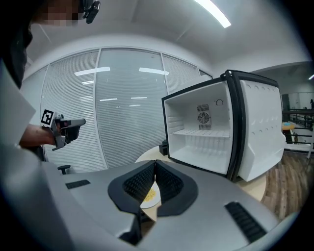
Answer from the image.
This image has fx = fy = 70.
> Distance of pixel (x=136, y=100) from the lens, in cm? Leave out the unit.
101.1
> Can you tell if pixel (x=146, y=90) is more than 49 cm away from the camera? Yes or no?
Yes.
> Given 30 cm, is pixel (x=196, y=134) nearer the camera than that? Yes or no?
No.
> distance from camera to pixel (x=216, y=107), in cm? Leave out the unit.
41.4
> is the camera less than 200 cm away from pixel (x=122, y=134)
Yes or no?
Yes.
